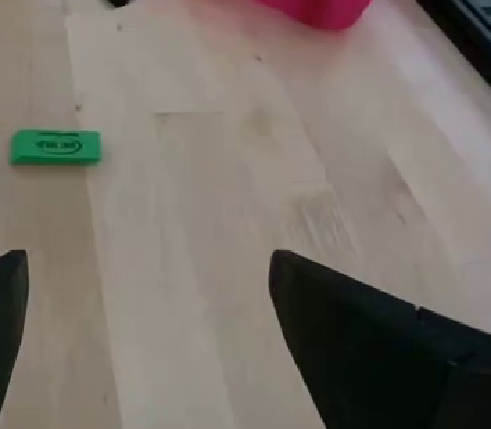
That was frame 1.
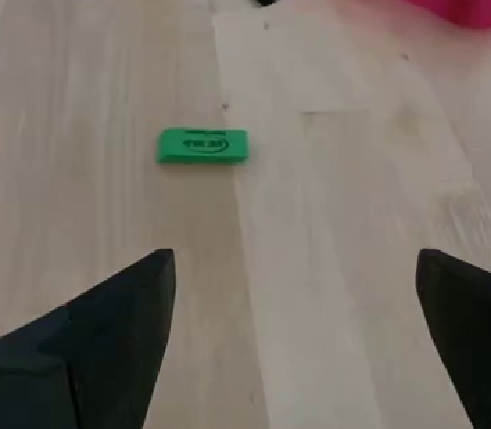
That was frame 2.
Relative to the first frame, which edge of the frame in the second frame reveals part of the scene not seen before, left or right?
Left
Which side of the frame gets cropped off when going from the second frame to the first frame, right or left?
Left
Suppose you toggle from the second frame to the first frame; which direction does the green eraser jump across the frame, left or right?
Left
